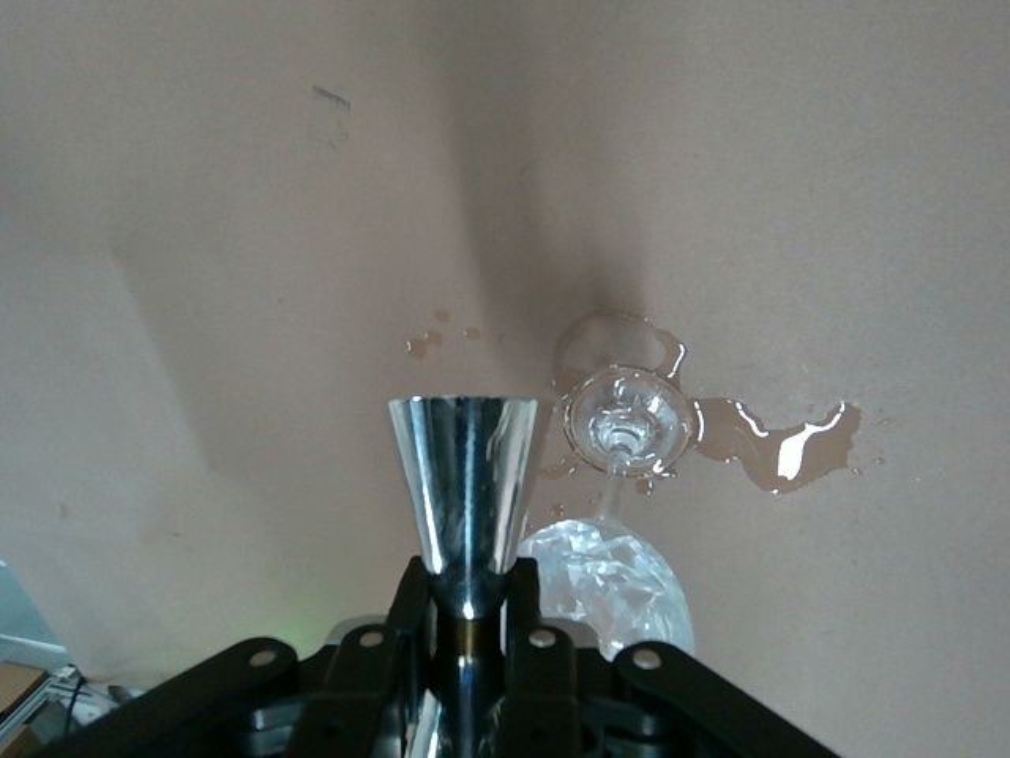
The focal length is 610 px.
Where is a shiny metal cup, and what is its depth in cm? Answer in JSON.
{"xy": [464, 446], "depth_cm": 12.8}
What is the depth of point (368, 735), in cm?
8.5
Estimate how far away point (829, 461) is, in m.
0.31
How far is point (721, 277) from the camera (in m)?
0.28
